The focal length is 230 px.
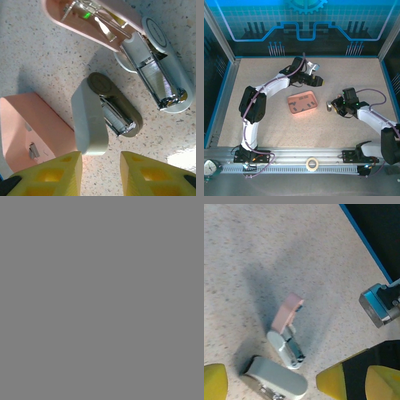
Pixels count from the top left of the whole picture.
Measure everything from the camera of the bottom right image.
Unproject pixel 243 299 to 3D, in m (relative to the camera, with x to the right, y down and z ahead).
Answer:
(-0.072, -0.003, 0.278)

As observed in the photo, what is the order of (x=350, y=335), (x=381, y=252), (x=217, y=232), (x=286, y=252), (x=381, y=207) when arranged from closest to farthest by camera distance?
(x=217, y=232) → (x=286, y=252) → (x=350, y=335) → (x=381, y=207) → (x=381, y=252)

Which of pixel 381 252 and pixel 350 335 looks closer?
pixel 350 335

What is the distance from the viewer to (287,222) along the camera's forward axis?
1.232 ft

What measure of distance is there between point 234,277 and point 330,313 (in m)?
0.184

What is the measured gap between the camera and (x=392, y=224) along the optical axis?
0.550 m

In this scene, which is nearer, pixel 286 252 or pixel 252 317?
pixel 252 317

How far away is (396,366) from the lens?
20.6 cm

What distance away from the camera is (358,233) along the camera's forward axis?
0.574 meters

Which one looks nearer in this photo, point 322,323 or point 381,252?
point 322,323

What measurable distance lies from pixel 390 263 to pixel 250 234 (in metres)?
0.433

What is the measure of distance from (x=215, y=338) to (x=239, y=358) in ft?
0.119

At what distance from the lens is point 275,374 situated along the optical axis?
0.242 meters

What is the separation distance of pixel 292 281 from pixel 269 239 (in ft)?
0.233

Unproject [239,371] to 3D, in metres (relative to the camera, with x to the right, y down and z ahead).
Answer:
(-0.070, 0.077, 0.251)

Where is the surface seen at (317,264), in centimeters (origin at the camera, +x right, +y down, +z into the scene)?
(2.7, -6.7, 40.5)

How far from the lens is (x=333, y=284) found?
42.4cm

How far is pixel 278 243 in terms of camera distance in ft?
1.142

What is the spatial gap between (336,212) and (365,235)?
129mm

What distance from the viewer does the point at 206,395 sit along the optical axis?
0.074 m

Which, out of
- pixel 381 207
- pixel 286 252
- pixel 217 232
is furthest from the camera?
pixel 381 207

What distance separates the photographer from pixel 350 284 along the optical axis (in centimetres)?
46.5

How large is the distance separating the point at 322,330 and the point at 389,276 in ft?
1.189
